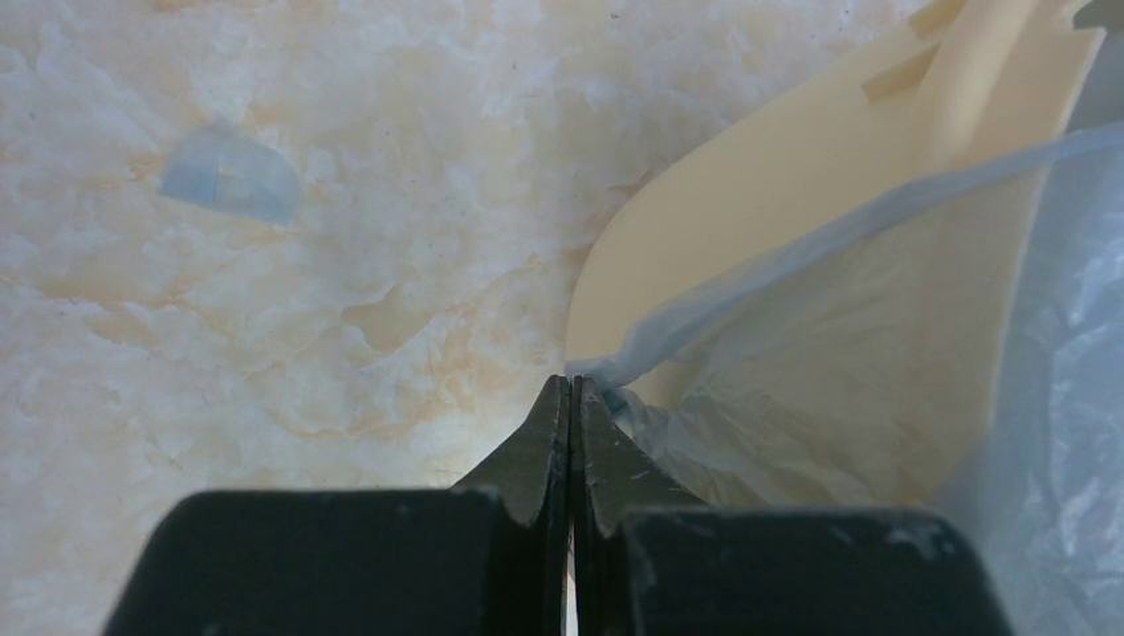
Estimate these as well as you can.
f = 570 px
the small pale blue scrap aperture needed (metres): 0.036
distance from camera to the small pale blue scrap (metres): 0.261
